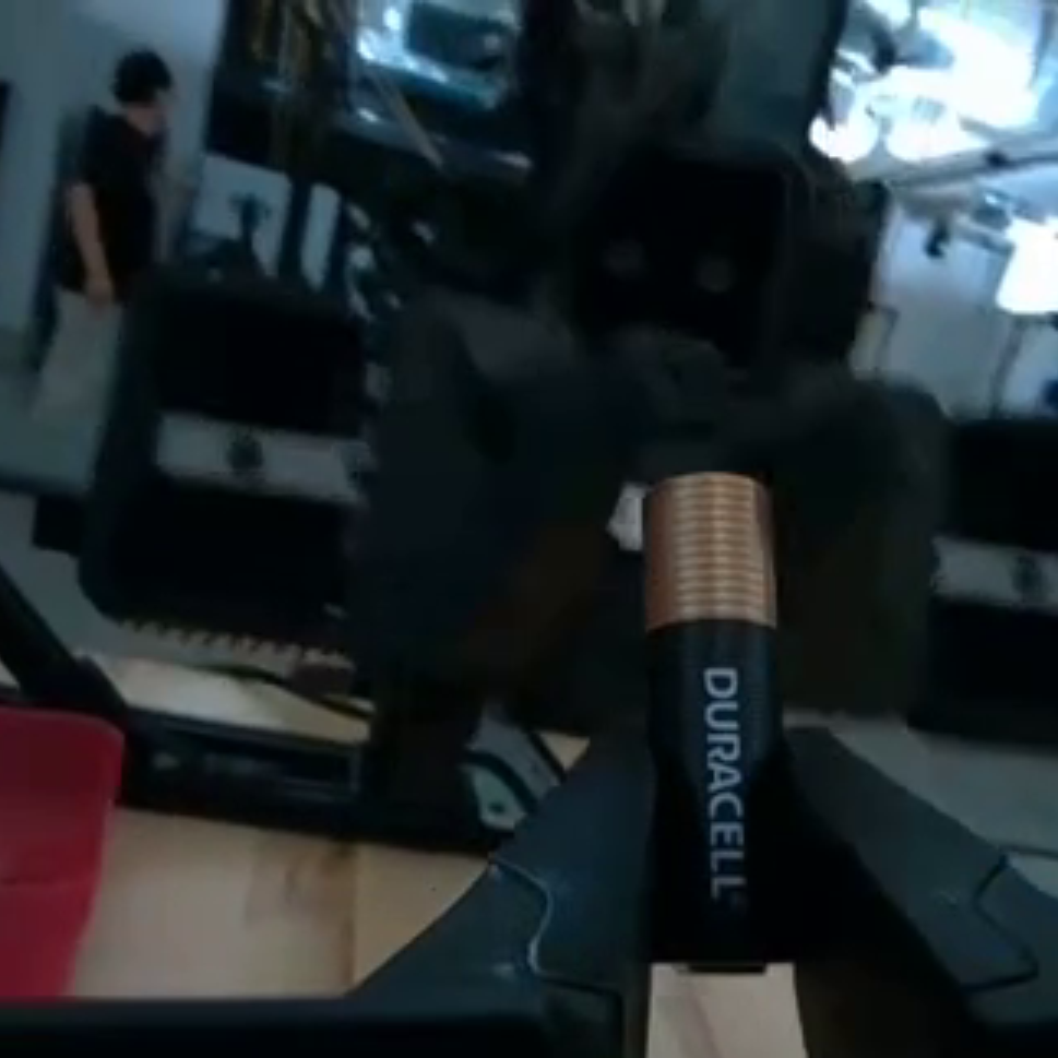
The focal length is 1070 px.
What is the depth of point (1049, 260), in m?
4.811
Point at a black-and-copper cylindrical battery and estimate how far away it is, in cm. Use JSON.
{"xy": [712, 718], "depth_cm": 10.0}
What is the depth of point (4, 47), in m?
3.545
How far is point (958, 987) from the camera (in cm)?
6.1
